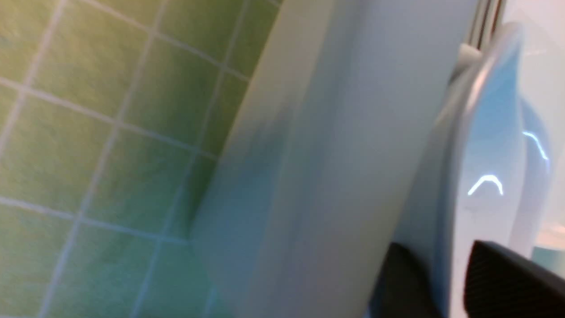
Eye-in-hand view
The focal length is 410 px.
Depth to point (98, 129), please. Answer in a sentence.
The depth is 176mm.
depth of point (36, 182)
Tell me briefly.
Close to 166mm.
Work out how far point (36, 182) is from point (93, 105). Tell me briefly.
About 38mm, straight-line.
Along the viewing direction, how far away is point (191, 233)? Answer in a sentence.
It's roughly 198mm from the lens.
Please report the distance between the lens and point (93, 105). Tell me briefly.
Maybe 175mm.
What's the depth of point (83, 208) in this frame? Tell me briefly.
Roughly 174mm.
Say the depth of point (545, 41). Answer in a sentence.
I'd estimate 320mm.
